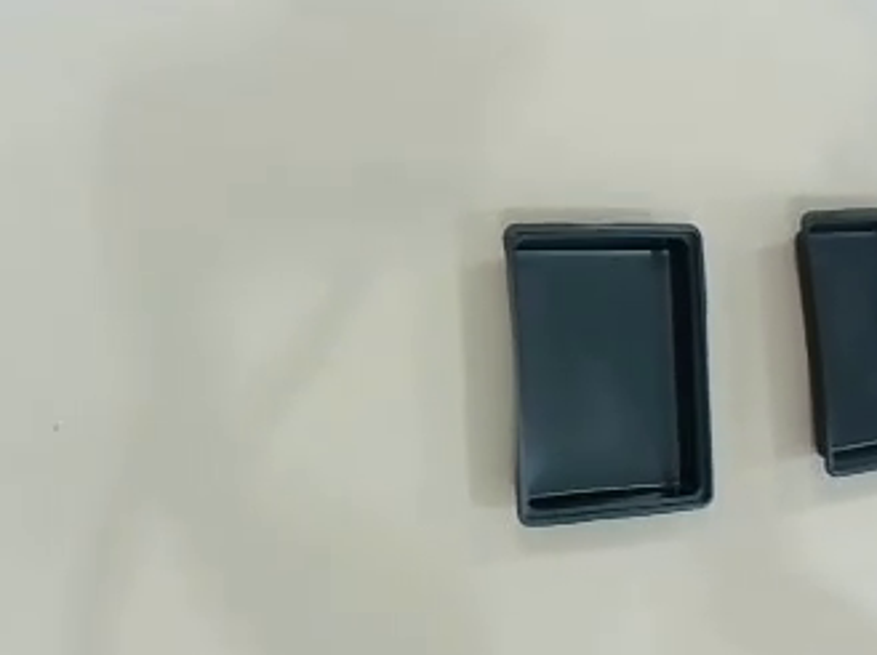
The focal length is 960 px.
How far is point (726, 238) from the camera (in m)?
0.647
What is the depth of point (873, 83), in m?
0.666
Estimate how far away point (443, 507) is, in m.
0.618
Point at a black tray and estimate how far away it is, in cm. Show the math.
Location: (606, 296)
Edge pixels: (602, 228), (617, 515)
Apparent size = √((617 − 602)² + (515 − 228)²) = 287 px
True size ≈ 18.8 cm
Depth = focal length × true size / apparent size = 960 × 18.8 / 287 = 62.9 cm
